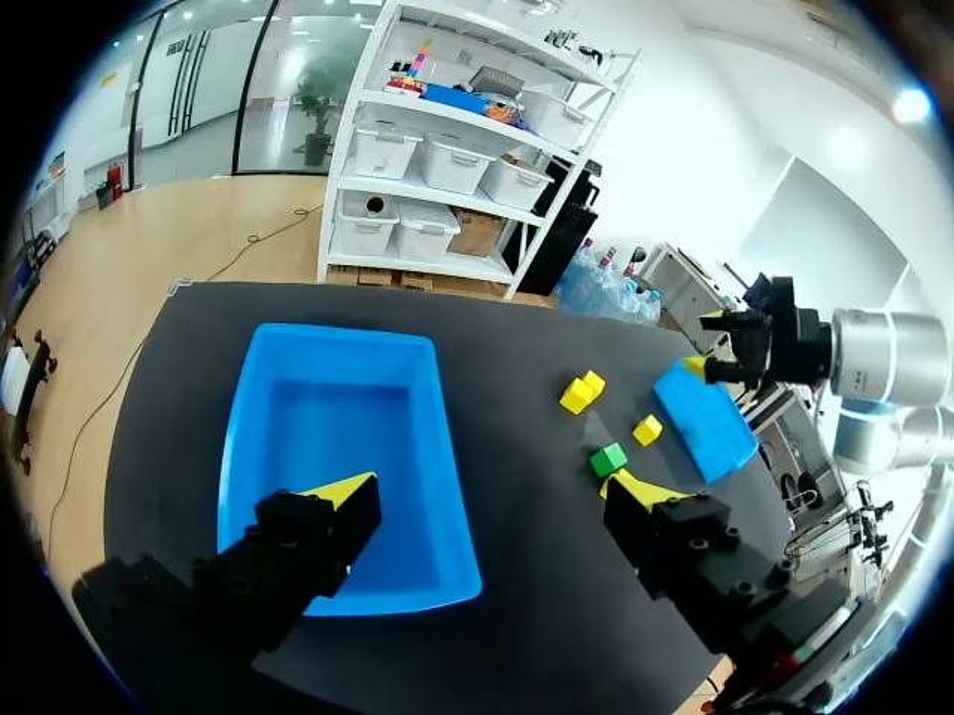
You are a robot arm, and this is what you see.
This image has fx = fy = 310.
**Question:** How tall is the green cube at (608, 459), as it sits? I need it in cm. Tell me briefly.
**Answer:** Its top is 3.0 centimetres up.

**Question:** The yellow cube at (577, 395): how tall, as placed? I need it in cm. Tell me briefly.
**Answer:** It stands 3.0 centimetres high.

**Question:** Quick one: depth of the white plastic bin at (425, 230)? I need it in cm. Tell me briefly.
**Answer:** Approximately 144.0 centimetres.

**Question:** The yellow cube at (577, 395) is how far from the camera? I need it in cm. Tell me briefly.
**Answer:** Roughly 39.9 centimetres from the viewpoint.

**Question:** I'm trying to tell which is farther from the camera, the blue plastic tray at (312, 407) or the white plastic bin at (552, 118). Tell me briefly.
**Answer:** The white plastic bin, it's more distant.

